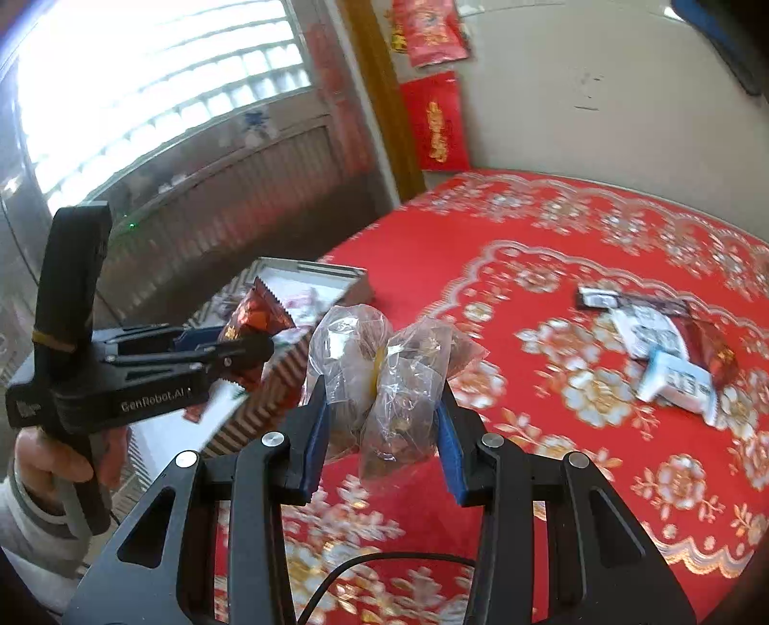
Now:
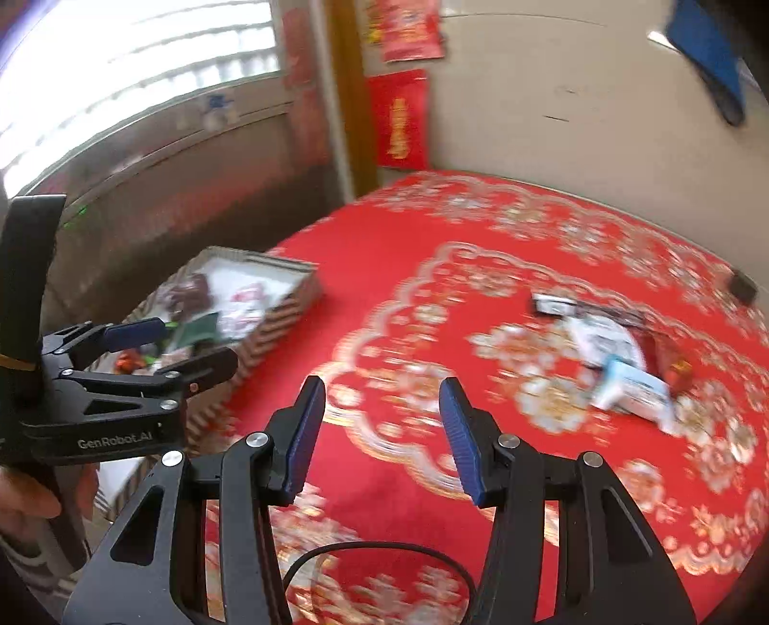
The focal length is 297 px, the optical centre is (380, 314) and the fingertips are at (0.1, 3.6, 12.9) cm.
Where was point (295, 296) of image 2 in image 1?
[345, 301]
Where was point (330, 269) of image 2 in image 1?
[379, 274]
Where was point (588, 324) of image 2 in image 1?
[633, 316]
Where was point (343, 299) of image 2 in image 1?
[393, 303]
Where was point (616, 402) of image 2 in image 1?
[660, 394]
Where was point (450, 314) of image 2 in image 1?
[497, 311]
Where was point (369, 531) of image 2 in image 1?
[412, 524]
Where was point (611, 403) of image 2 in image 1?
[655, 395]
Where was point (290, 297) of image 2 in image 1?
[340, 302]
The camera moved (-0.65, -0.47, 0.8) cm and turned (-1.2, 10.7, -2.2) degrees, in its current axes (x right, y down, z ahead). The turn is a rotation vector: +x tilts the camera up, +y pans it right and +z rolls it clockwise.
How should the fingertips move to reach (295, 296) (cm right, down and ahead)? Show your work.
In image 1: (345, 301)
Lens distortion: small
With the camera's turn undone = (345, 301) rotated by (1.2, -10.7, 2.2) degrees = (287, 292)
Shift in x = 287 - 295 = -8 px, too small to triangulate
Depth by eye: about 28.0 cm
Right of the camera: about -8.3 cm
Down from the camera: about -1.7 cm
From the fingertips = (right, down, depth) - fingertips = (-8.3, -1.7, 28.0) - (0.1, 3.6, 12.9) = (-8.4, -5.3, 15.1) cm
Would closing now pinch that exact spot? no
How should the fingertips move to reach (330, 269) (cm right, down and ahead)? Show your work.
In image 1: (379, 274)
Lens distortion: small
With the camera's turn undone = (379, 274) rotated by (1.2, -10.7, 2.2) degrees = (324, 266)
Shift in x = 324 - 330 = -6 px, too small to triangulate
Depth by eye: about 36.0 cm
Right of the camera: about -6.1 cm
Down from the camera: about -5.6 cm
From the fingertips = (right, down, depth) - fingertips = (-6.1, -5.6, 36.0) - (0.1, 3.6, 12.9) = (-6.2, -9.2, 23.1) cm
Would closing now pinch that exact spot? no
